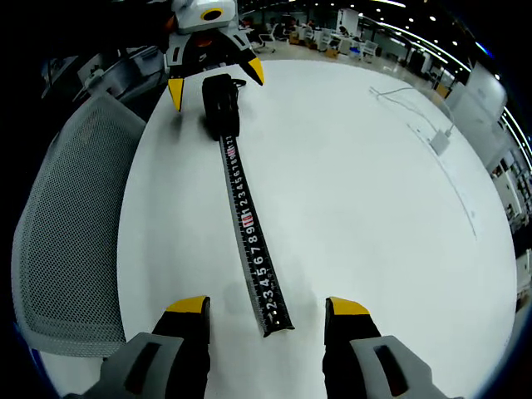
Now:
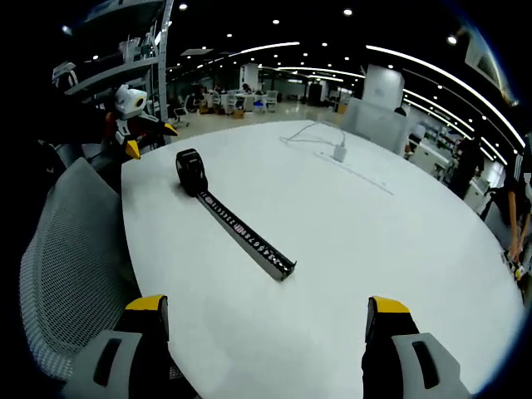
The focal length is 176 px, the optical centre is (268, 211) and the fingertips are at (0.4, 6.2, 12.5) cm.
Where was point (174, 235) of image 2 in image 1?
[171, 197]
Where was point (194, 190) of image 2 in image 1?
[218, 132]
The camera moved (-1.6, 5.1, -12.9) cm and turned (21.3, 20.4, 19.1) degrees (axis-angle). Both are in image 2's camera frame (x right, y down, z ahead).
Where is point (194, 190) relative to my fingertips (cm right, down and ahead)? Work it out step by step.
In image 1: (218, 132)
Lens distortion: small
Without the rotation = (218, 132) rotated by (-21.3, -20.4, -19.1) degrees = (131, 227)
Shift in x = 131 - 194 = -63 px
Pixels from centre = 131 - 268 = -137 px
Depth = (focal length * move right - pixels from centre * move ahead) / shift = (176 * (-1.6) - (-137) * (-12.9)) / (-63) = (-281.6 - 1767.3) / (-63) = -2048.9 / (-63) = 32.5 cm
Right of the camera ≈ -14.7 cm
Down from the camera ≈ -4.1 cm
From the fingertips = (right, down, depth) - fingertips = (-14.7, -4.1, 32.5) - (0.4, 6.2, 12.5) = (-15.1, -10.3, 20.0) cm
Between the fingers? no
